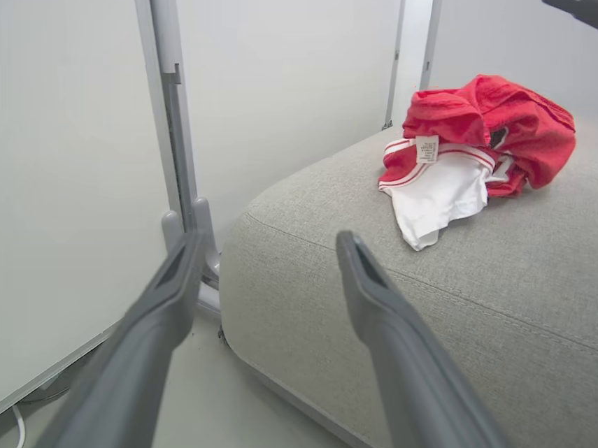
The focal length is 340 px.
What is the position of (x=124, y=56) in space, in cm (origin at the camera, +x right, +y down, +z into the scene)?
(-26.5, -25.5, 49.6)

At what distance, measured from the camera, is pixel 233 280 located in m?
0.463

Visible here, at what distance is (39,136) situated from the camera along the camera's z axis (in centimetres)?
42.9

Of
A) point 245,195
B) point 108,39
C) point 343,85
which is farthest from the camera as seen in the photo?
point 343,85

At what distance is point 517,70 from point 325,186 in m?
1.054

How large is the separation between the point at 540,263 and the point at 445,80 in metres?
1.184

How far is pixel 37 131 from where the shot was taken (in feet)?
1.397

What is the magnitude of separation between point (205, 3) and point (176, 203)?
0.372m

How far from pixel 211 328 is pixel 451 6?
1.301m

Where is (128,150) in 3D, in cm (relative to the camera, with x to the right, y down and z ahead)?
(-28.1, -12.1, 54.6)

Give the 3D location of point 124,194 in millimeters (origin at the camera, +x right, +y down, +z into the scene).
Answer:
(-295, -50, 561)

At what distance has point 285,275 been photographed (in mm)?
398

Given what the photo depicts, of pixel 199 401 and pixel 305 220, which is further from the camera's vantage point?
pixel 199 401

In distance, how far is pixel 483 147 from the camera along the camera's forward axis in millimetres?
366

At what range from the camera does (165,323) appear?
75 mm

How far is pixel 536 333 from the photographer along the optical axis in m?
0.276

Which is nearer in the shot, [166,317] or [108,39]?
[166,317]

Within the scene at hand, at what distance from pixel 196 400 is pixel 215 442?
0.082m

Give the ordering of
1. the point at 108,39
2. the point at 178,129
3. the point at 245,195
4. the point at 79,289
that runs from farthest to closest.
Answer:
the point at 245,195
the point at 178,129
the point at 79,289
the point at 108,39

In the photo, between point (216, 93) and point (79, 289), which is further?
point (216, 93)

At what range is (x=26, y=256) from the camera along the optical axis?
45.6 cm

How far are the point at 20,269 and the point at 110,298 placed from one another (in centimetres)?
16.6

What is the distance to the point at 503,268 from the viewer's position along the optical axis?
1.029 feet
